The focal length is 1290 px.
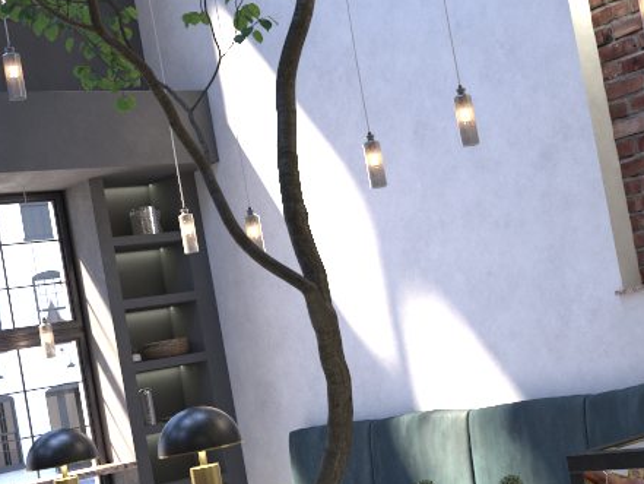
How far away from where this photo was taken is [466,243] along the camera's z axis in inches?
279

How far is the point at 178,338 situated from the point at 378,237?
2.28m

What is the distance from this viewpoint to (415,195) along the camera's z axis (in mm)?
7398

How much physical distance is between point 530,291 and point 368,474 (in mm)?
1682

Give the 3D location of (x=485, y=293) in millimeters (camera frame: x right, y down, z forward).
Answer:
(890, 278, 6997)

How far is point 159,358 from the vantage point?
9062mm

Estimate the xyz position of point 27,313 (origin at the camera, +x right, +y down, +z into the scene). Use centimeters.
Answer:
(-194, 48, 886)

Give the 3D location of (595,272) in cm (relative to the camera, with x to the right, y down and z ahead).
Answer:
(136, 15, 634)

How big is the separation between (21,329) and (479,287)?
3338 mm

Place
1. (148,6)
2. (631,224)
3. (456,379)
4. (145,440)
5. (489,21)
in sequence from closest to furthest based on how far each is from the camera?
(631,224) → (489,21) → (456,379) → (145,440) → (148,6)

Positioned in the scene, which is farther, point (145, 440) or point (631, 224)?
point (145, 440)

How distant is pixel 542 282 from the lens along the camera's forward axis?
21.8ft

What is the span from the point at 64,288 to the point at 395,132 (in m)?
2.82

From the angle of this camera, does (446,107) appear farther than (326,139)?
No

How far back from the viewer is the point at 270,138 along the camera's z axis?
27.9ft

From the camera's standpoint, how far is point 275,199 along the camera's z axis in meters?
8.53

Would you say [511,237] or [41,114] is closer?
[511,237]

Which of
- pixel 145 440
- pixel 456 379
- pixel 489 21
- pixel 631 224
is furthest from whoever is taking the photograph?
pixel 145 440

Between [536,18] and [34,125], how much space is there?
133 inches

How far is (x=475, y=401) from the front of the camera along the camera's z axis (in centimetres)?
714

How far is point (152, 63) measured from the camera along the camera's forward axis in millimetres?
9628

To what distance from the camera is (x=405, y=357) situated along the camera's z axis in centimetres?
760

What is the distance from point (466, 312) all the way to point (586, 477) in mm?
4965
